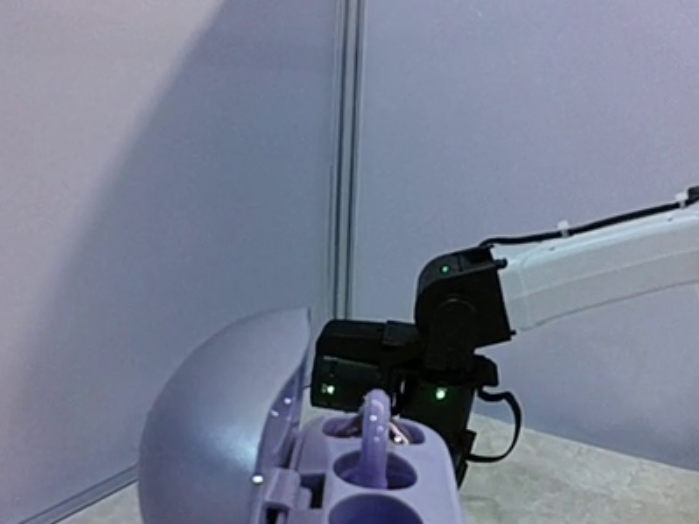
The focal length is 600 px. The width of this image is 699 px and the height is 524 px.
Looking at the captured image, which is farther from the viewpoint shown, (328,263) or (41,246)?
(328,263)

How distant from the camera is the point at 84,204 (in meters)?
0.579

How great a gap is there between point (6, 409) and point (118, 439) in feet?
0.535

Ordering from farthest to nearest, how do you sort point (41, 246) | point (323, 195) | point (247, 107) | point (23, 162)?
point (323, 195) → point (247, 107) → point (41, 246) → point (23, 162)

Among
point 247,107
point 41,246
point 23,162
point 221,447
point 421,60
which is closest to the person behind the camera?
point 221,447

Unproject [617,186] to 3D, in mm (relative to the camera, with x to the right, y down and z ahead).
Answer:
(356, -101, 735)

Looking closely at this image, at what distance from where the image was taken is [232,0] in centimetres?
69.6

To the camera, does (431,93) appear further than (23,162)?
Yes

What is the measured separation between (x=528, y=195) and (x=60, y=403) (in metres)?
0.657

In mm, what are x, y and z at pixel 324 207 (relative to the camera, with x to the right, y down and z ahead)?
(-39, -87, 954)

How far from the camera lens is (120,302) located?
2.095 feet

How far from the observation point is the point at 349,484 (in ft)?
0.271

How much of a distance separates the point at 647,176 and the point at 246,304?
1.882 feet

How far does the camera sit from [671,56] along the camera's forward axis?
0.658 m

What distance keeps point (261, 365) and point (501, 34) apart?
31.76 inches

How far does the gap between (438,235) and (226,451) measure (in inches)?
33.33

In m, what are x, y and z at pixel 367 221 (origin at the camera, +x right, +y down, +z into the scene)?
(0.028, -0.065, 0.967)

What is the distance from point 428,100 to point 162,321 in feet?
1.627

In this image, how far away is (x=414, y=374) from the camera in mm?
436

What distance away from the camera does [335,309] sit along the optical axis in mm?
1016

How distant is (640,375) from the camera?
760 millimetres

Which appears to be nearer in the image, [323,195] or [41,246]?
[41,246]

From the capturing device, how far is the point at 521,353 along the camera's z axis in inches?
33.83
